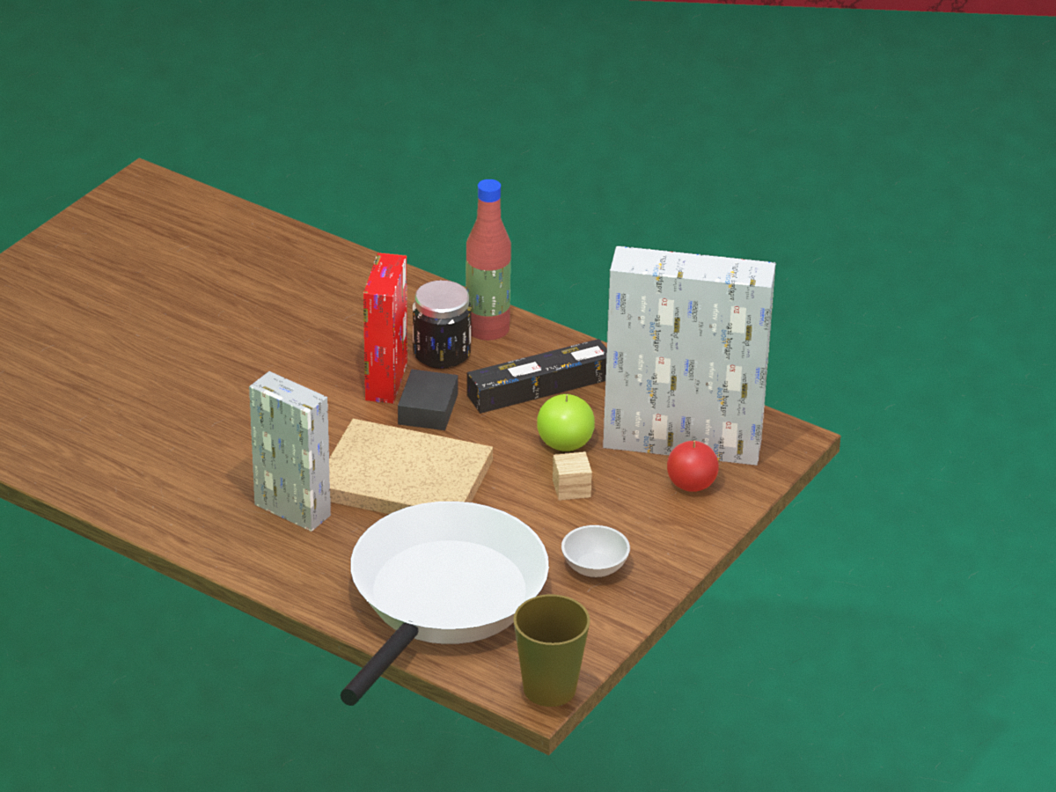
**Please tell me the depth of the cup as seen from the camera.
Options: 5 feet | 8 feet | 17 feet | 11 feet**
11 feet

